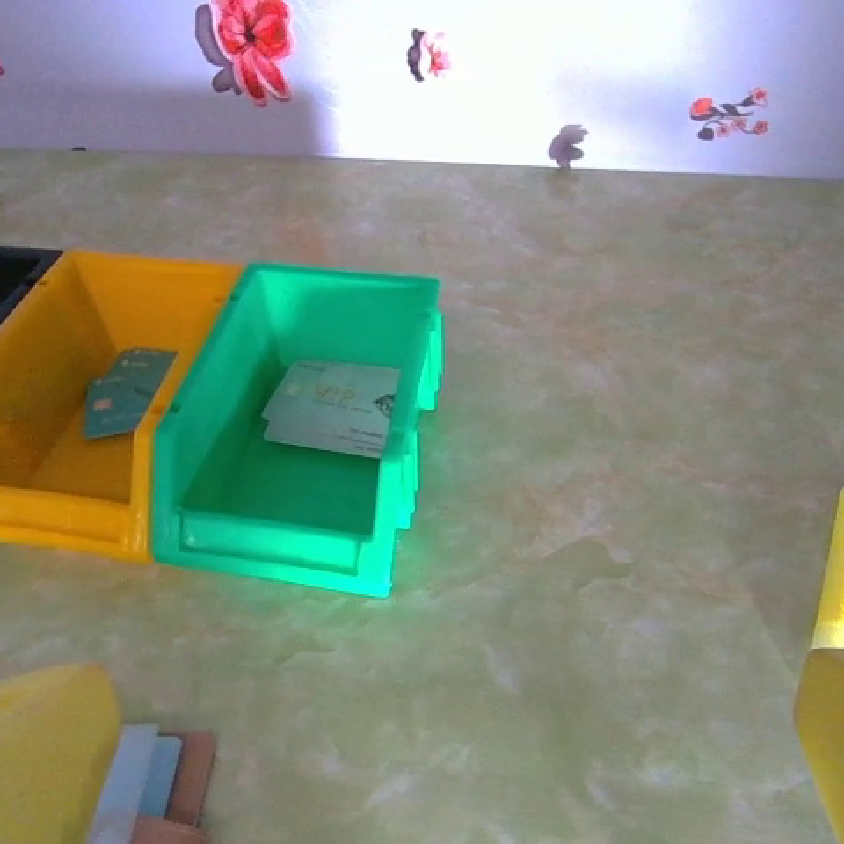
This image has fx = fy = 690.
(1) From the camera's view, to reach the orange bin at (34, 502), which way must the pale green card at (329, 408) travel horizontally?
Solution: Left
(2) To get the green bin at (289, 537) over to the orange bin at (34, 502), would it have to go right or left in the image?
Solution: Left
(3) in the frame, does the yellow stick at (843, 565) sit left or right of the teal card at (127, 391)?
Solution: Right
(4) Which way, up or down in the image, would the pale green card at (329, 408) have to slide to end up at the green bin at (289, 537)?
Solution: Down
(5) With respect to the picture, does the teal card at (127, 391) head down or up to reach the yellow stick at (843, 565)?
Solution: Down
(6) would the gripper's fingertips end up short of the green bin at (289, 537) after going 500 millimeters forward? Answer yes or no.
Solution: No
